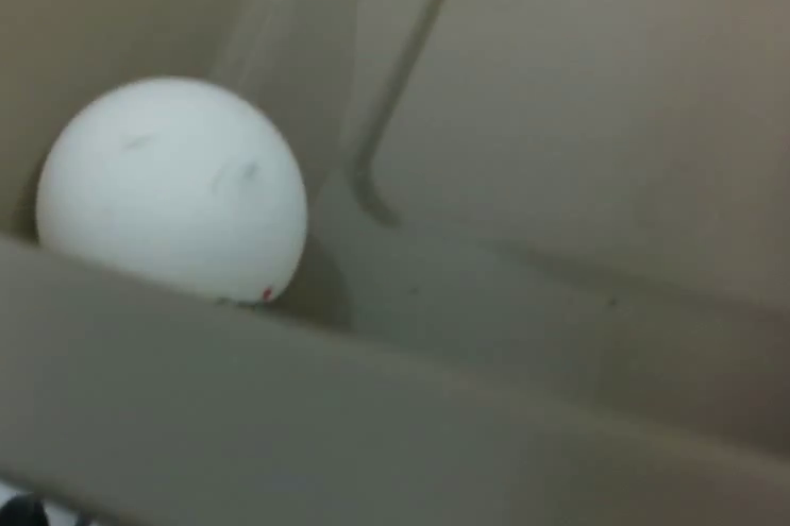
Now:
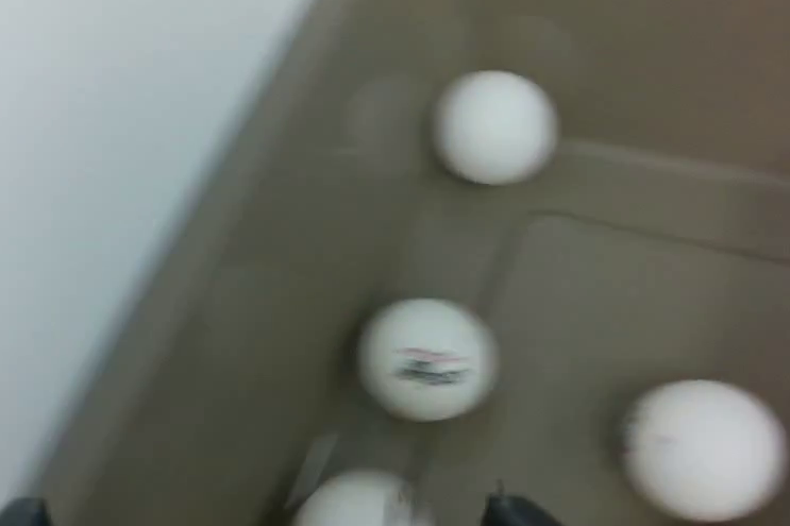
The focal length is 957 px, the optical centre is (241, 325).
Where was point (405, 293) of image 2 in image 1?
out of view
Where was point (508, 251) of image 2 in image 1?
out of view
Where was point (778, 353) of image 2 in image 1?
out of view
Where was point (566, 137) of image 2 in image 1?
out of view
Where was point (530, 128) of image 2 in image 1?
out of view
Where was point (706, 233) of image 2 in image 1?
out of view
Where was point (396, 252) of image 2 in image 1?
out of view
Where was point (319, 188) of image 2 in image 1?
out of view
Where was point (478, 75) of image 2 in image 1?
out of view
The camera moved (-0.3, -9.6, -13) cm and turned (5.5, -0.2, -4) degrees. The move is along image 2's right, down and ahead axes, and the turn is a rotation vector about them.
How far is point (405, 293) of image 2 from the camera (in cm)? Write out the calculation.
Match in image 1: out of view, so can't triangulate
Depth by eye ≈ 34.6 cm
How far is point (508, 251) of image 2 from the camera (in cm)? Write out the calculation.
Match in image 1: out of view, so can't triangulate
Depth by eye ≈ 34.5 cm
